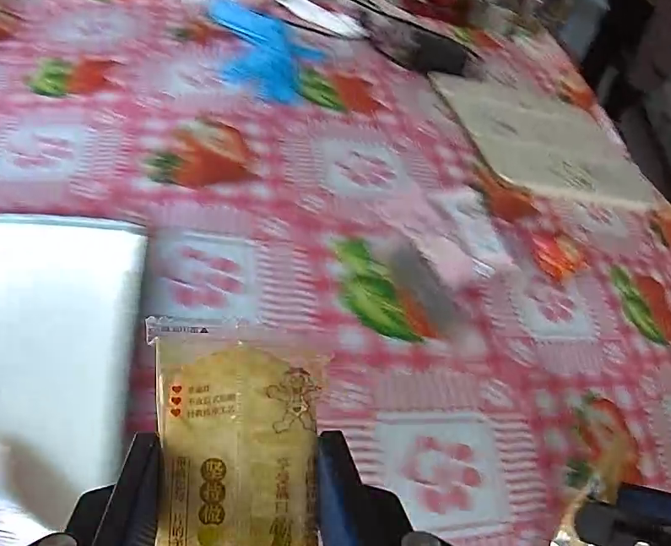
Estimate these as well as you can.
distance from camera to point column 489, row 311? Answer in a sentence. Looking through the camera, point column 489, row 311 is about 0.339 m away.
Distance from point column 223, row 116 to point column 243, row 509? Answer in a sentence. Point column 223, row 116 lies at a distance from point column 243, row 509 of about 0.361 m.
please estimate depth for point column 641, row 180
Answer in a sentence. The camera is separated from point column 641, row 180 by 0.535 m.
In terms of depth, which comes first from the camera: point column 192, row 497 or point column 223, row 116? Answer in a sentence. Of point column 192, row 497 and point column 223, row 116, the shallower in depth is point column 192, row 497.
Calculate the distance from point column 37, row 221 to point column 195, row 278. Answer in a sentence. In the real scene, point column 37, row 221 and point column 195, row 278 are separated by 0.098 m, point to point.
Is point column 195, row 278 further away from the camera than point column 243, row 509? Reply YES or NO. YES
